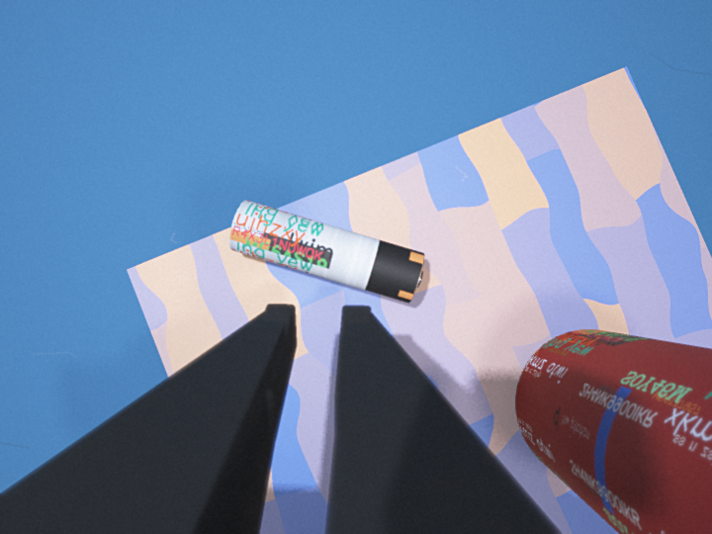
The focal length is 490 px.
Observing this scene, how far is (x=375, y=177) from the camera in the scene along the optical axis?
0.594 ft

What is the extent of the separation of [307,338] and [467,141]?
0.094m

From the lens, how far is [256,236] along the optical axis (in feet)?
0.532

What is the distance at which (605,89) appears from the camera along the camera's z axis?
0.183m

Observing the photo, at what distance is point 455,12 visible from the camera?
184 mm

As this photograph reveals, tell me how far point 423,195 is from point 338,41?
6.6 cm

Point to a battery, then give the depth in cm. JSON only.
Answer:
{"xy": [326, 251], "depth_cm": 16.2}

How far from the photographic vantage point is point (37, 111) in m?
0.183

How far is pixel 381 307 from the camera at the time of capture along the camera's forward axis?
0.179 m

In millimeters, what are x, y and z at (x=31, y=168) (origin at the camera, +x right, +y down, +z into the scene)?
(-121, -37, 182)

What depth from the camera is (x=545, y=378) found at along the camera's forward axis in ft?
0.505

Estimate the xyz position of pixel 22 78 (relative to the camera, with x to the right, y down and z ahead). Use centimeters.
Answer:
(-12.5, -7.1, 18.3)

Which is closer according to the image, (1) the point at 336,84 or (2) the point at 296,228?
(2) the point at 296,228

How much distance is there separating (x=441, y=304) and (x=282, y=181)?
7.4 cm

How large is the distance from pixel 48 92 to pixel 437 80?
0.145 m

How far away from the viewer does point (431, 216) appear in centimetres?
18.1
